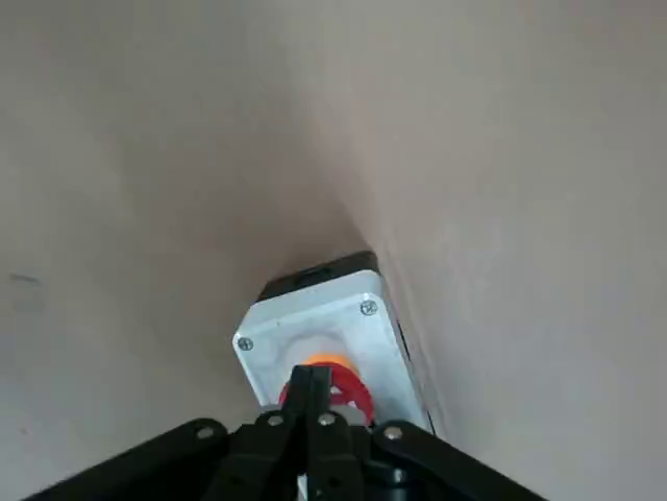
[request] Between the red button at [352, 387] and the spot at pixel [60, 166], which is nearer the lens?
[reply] the red button at [352, 387]
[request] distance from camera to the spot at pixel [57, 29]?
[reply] 0.203 metres
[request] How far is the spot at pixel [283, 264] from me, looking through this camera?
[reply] 0.234 metres
